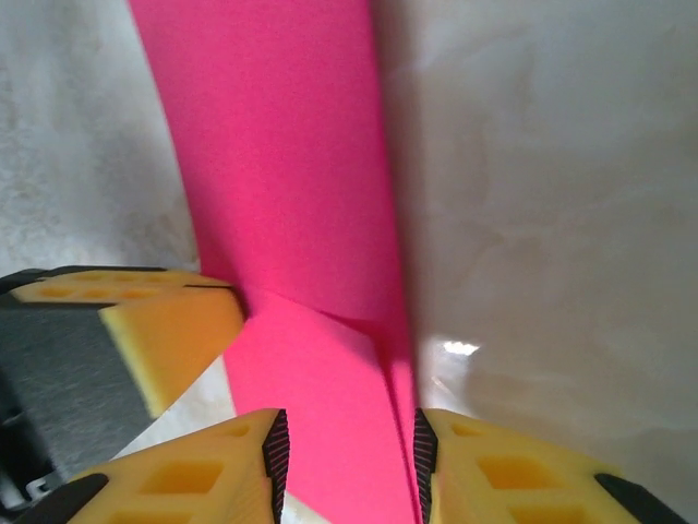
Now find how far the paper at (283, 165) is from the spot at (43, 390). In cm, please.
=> 9.0 centimetres.
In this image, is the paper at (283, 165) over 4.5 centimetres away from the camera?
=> Yep.
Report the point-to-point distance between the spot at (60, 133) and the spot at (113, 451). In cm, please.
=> 16.8 centimetres.
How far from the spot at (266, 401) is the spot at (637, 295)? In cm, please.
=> 12.5 centimetres.
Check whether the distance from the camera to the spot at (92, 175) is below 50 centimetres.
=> Yep.
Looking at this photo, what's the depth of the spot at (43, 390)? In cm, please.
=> 11.6 centimetres.
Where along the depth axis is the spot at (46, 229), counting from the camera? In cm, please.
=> 28.9 centimetres.
